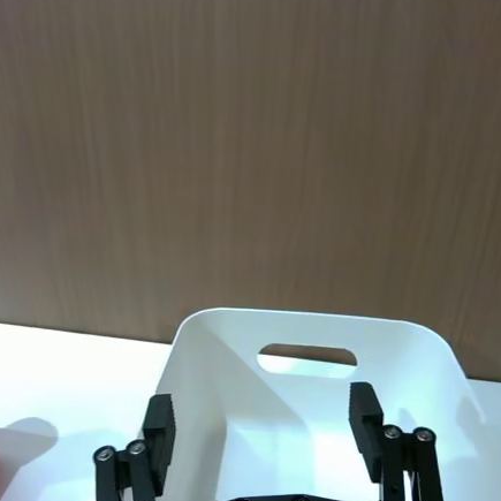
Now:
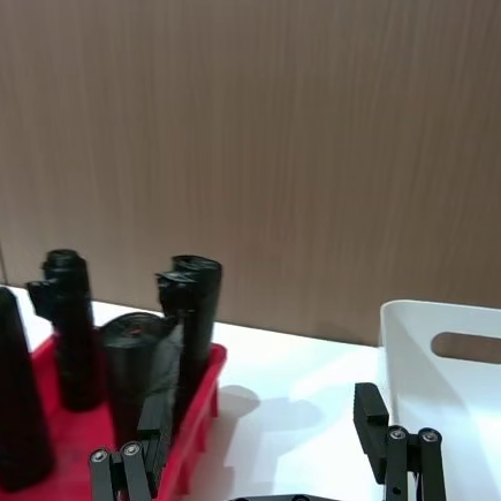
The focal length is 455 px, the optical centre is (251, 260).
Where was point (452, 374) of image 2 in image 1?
[286, 391]
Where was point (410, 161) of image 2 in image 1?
[233, 127]
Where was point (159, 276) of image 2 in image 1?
out of view
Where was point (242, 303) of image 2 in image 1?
[67, 305]
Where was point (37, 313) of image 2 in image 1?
out of view
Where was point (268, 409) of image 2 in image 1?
[61, 452]
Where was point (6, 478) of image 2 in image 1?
out of view
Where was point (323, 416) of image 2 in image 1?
hidden
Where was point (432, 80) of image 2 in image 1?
[245, 18]
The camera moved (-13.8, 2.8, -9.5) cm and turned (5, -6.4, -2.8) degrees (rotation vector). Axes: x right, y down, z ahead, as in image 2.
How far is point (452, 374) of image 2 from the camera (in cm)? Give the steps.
Same point in image 1: (286, 391)
Lens distortion: small
With the camera's turn undone = (286, 391) rotated by (-5, 6.4, 2.8) degrees = (332, 440)
Disparity in x = 332 − 452 = -120 px
Pixels from centre = 332 − 251 = 81 px
Depth = (focal length × move right − pixels from centre × move ahead) / disparity = (455 × (-13.8) − 81 × (-9.5)) / (-120) = (-6279 − (-769.5)) / (-120) = -5509.5 / (-120) = 45.9 cm
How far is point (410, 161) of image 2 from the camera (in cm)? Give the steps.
Same point in image 1: (233, 127)
Lens distortion: small
With the camera's turn undone = (233, 127) rotated by (-5, 6.4, 2.8) degrees = (289, 169)
Disparity in x = 289 − 410 = -121 px
Pixels from centre = 289 − 251 = 38 px
Depth = (focal length × move right − pixels from centre × move ahead) / disparity = (455 × (-13.8) − 38 × (-9.5)) / (-121) = (-6279 − (-361)) / (-121) = -5918 / (-121) = 48.9 cm
